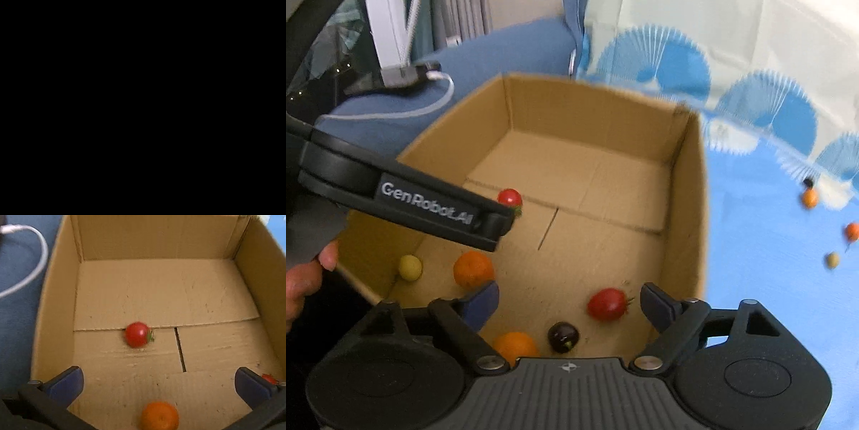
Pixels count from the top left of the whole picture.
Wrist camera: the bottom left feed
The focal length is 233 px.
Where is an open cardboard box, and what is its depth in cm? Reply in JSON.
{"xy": [57, 279], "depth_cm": 23.0}
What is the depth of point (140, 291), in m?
0.334
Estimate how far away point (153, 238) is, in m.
0.341
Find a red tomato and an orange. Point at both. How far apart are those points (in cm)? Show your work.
Red tomato: at (137, 334), depth ≈ 27.3 cm
Orange: at (160, 417), depth ≈ 20.7 cm
Gap across the image ≈ 7.9 cm
Depth gap = 27.3 − 20.7 = 6.6 cm
Straight-line distance = √(gap across the image² + depth gap²) = √(7.9² + 6.6²) = 10.3 cm
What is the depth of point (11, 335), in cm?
18.4
